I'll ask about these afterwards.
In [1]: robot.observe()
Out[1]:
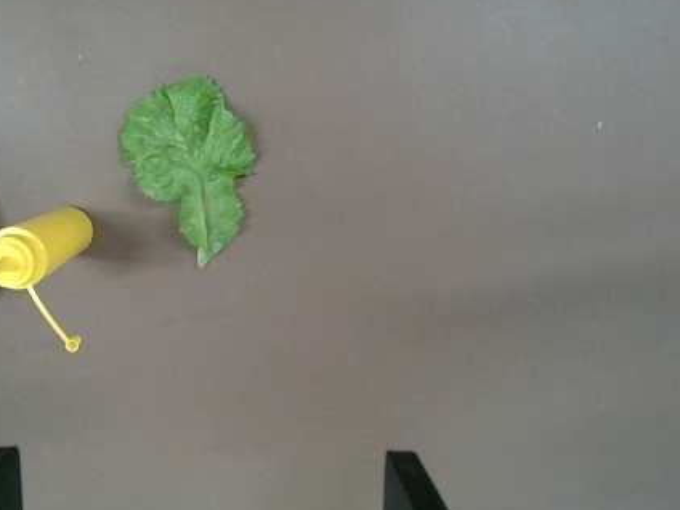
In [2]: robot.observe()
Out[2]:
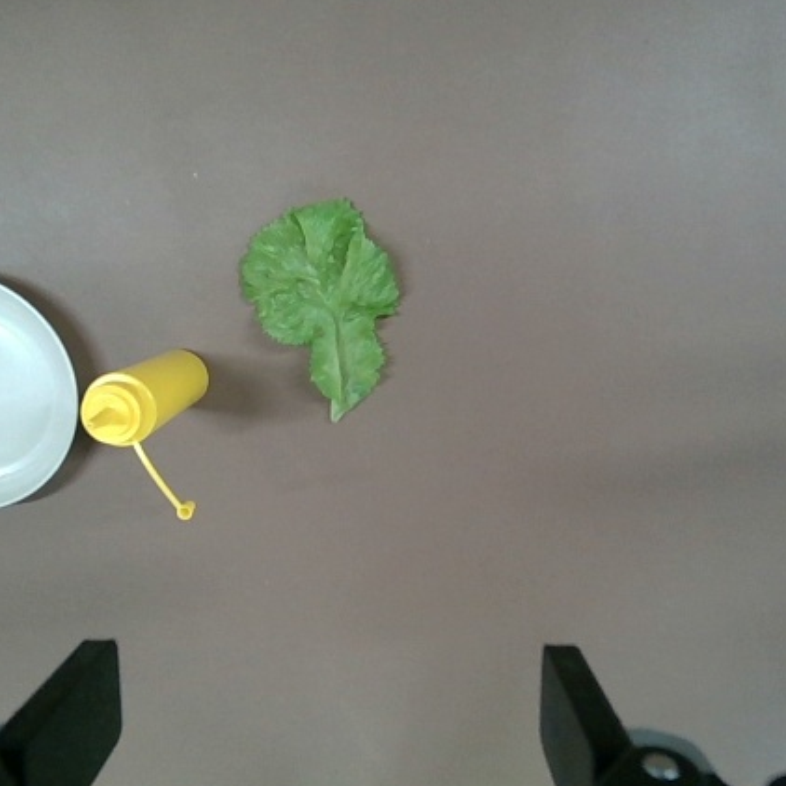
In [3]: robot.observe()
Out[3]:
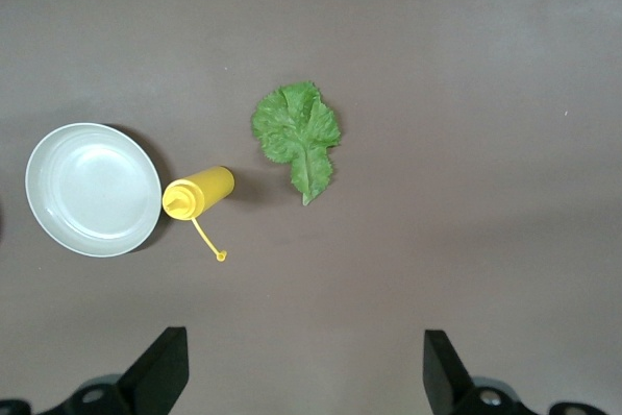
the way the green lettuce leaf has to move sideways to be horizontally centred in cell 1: right.
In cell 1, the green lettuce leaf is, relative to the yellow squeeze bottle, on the right.
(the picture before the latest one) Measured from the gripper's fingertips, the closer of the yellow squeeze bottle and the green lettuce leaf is the yellow squeeze bottle.
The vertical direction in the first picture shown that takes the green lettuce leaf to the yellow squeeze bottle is down.
